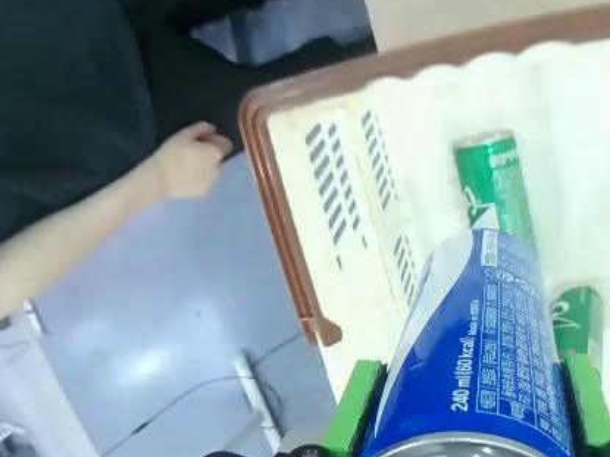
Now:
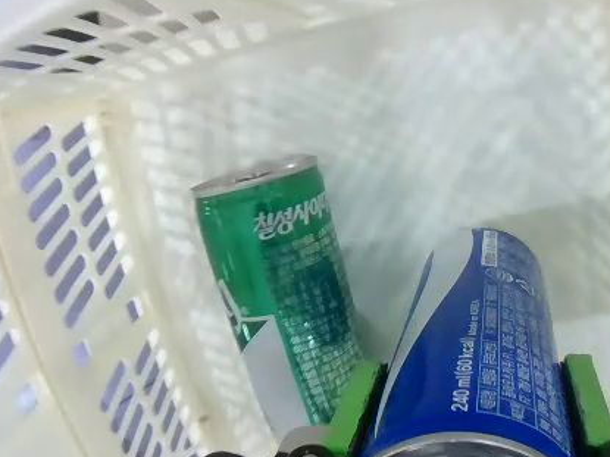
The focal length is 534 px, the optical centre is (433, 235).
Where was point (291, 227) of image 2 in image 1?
[504, 162]
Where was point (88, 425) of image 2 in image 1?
[386, 262]
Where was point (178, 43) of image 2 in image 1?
[448, 74]
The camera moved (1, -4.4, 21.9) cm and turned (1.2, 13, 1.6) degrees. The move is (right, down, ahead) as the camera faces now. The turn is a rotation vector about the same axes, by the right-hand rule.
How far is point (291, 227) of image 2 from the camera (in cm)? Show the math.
Match in image 1: (504, 162)
Lens distortion: small
With the camera's turn undone = (504, 162) rotated by (-1.2, -13, -1.6) degrees = (380, 173)
Disparity in x = 380 - 291 = 89 px
Pixels from centre = 380 - 433 = -53 px
Depth = (focal length * move right - pixels from centre * move ahead) / disparity = (534 * 1 - (-53) * 21.9) / 89 = (534 - (-1160.7)) / 89 = 1694.7 / 89 = 19.0 cm
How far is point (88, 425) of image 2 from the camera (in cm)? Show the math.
Match in image 1: (386, 262)
Lens distortion: too large to triangulate
Estimated depth ≈ 17.2 cm
